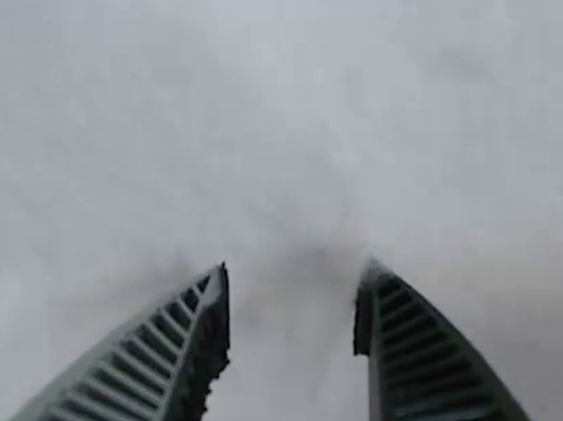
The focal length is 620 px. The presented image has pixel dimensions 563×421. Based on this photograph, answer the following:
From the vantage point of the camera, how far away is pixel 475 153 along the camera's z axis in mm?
108

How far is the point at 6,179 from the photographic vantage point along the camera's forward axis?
0.347 ft

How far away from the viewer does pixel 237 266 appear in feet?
0.37

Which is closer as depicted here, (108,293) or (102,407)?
(102,407)

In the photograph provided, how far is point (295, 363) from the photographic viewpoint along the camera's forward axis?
0.388 ft

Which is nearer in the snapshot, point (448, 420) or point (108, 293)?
point (448, 420)

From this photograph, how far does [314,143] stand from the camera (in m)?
0.11

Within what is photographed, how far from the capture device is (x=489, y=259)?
0.11 metres

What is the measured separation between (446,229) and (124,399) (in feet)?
0.20

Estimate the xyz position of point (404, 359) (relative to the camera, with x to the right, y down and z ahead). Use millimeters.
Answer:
(18, 22, 95)

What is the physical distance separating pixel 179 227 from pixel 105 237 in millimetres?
13

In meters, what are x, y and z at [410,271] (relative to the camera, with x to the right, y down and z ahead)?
(0.023, 0.011, 0.114)

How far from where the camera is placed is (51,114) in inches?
4.06

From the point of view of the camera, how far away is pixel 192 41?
0.10 m

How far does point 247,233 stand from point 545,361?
60 mm

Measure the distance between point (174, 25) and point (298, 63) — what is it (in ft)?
0.07

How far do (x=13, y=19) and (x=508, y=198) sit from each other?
8.9 cm

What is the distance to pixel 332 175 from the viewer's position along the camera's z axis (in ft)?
0.35

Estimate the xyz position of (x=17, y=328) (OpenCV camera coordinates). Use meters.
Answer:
(-0.048, 0.021, 0.114)

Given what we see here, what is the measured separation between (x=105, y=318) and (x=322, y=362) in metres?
0.04
